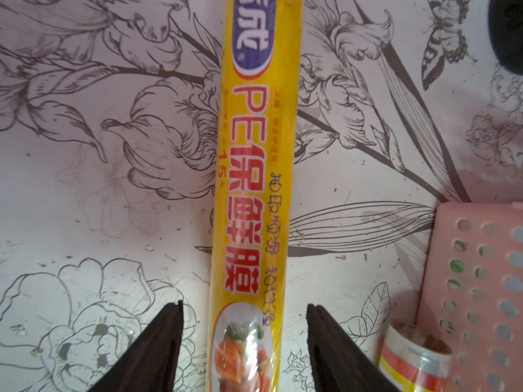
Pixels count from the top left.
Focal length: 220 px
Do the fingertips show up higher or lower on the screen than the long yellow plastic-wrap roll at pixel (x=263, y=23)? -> Lower.
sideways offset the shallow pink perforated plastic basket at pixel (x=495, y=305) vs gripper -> 16.5 cm to the right.
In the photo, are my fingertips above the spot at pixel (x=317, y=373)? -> Yes.
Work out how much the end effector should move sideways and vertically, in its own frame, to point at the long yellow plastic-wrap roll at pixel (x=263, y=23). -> 0.7 cm to the right, 10.5 cm up.
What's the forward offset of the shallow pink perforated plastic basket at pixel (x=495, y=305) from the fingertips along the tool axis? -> 3.6 cm.
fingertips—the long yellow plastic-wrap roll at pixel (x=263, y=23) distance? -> 11.5 cm.
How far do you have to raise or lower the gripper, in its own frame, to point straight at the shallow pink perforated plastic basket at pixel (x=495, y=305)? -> 4.0 cm down.
